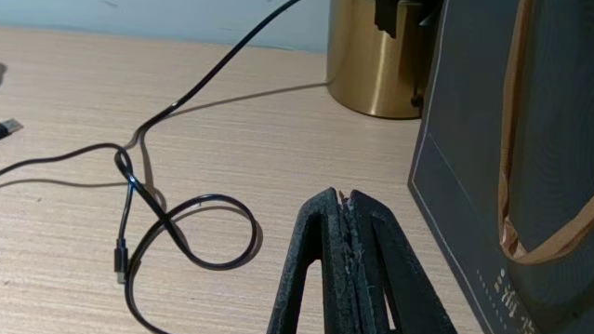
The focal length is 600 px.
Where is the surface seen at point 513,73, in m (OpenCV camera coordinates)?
(0.092, -0.040, 0.262)

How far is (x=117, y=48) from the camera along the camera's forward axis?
0.625 m

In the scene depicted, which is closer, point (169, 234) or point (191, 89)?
point (169, 234)

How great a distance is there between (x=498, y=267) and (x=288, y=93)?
0.292m

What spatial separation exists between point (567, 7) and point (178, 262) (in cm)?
26.5

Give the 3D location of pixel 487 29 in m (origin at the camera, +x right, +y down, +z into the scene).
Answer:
(0.098, -0.070, 0.319)

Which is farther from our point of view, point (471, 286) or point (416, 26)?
point (416, 26)

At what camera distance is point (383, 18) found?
0.484 m

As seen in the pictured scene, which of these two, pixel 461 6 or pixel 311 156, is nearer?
pixel 461 6

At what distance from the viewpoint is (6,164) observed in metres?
0.468

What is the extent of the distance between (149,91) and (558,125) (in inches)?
15.44

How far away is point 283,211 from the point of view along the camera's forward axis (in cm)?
43.3

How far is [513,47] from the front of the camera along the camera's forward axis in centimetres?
26.1

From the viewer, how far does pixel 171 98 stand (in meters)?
0.552

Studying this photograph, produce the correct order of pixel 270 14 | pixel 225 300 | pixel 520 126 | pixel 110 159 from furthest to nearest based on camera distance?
pixel 270 14
pixel 110 159
pixel 225 300
pixel 520 126

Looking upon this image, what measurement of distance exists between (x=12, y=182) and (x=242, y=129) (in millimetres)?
185

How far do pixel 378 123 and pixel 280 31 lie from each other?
0.166m

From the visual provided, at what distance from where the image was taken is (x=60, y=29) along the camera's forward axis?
2.158 ft

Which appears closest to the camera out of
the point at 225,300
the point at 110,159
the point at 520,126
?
the point at 520,126

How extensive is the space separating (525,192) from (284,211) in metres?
0.190

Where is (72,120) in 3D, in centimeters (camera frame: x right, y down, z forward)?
(-19.3, -3.9, 51.9)

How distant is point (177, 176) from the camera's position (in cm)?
46.2

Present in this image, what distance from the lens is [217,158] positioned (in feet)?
1.581
